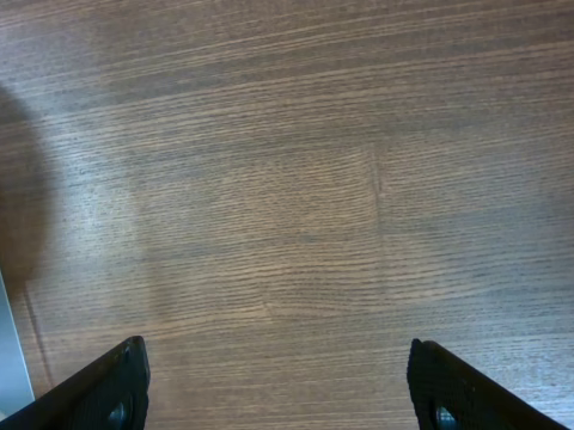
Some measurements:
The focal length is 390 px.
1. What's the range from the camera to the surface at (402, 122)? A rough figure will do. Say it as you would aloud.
nine inches
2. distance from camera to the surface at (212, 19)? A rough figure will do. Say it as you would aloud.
nine inches
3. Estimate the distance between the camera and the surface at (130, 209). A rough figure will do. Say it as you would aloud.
ten inches
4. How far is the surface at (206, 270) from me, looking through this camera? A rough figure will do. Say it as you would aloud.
ten inches
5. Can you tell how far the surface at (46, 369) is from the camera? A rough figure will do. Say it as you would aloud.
ten inches
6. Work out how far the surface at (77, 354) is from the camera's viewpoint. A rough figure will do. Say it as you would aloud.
ten inches
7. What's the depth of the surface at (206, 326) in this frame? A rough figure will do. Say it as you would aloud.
ten inches
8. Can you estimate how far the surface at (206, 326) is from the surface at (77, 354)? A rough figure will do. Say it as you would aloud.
four inches
